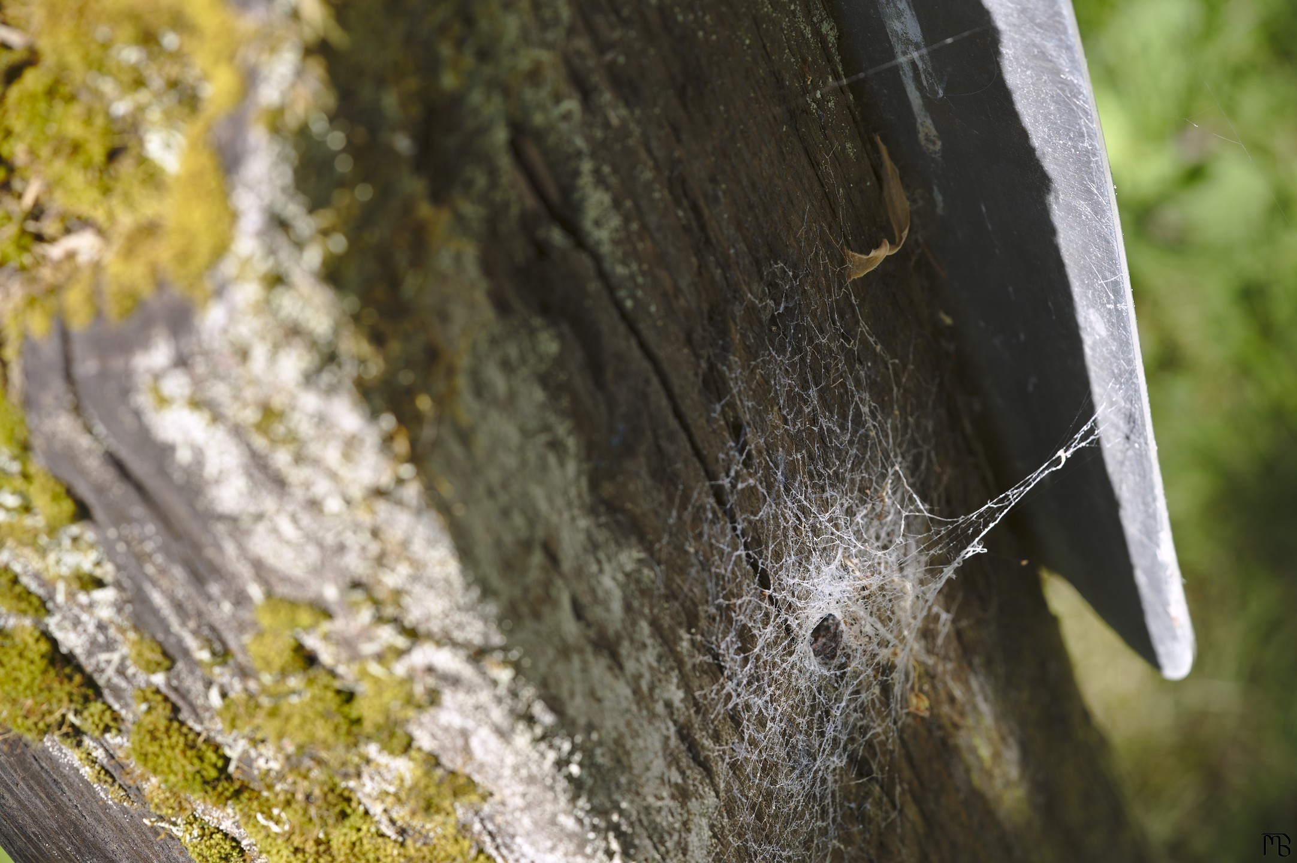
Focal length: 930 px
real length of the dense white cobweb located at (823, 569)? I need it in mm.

approximately 85 millimetres

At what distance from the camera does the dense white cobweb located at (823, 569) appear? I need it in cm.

approximately 14.0 centimetres

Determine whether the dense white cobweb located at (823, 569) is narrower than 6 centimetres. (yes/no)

yes

